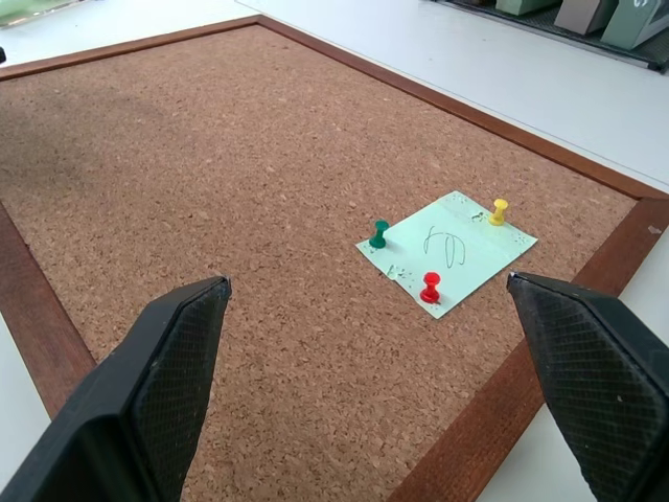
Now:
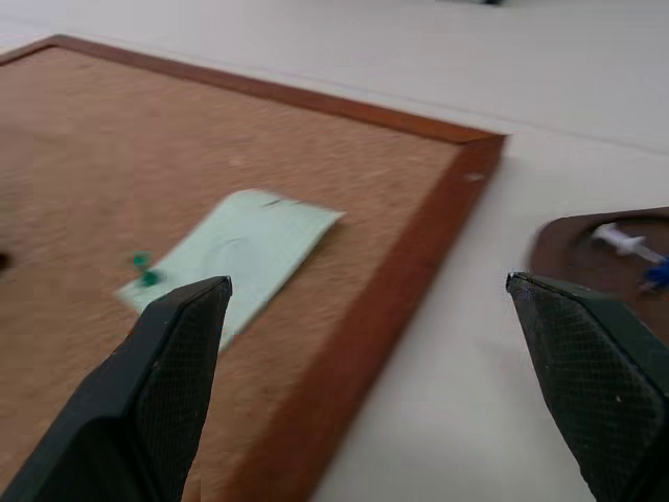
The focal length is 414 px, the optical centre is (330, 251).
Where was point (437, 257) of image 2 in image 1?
[621, 288]
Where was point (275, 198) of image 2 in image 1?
[477, 204]
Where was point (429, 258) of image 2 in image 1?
[614, 287]
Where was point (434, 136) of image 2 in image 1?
[611, 185]
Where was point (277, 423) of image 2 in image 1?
[497, 376]
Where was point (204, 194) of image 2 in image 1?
[412, 185]
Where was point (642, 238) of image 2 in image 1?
out of view
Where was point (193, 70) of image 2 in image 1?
[385, 73]
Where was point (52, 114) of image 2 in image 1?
[268, 84]
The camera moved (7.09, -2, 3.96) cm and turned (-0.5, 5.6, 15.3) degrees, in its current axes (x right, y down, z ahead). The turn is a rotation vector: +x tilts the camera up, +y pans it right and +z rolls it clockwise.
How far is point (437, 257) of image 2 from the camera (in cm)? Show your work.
Match in image 1: (621, 288)
Lens distortion: small
Without the rotation = (621, 288) rotated by (0.5, -5.6, -15.3) degrees = (564, 214)
Disparity in x = 564 - 437 = 127 px
Pixels from centre = 564 - 330 = 234 px
Depth = (focal length × move right - pixels from centre × move ahead) / disparity = (414 × 7.09 - 234 × 3.96) / 127 = (2935.26 - 926.64) / 127 = 2008.62 / 127 = 15.8 cm
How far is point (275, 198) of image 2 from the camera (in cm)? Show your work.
Match in image 1: (477, 204)
Lens distortion: small
Without the rotation = (477, 204) rotated by (0.5, -5.6, -15.3) degrees = (416, 171)
Disparity in x = 416 - 275 = 141 px
Pixels from centre = 416 - 330 = 86 px
Depth = (focal length × move right - pixels from centre × move ahead) / disparity = (414 × 7.09 - 86 × 3.96) / 141 = (2935.26 - 340.56) / 141 = 2594.7 / 141 = 18.4 cm
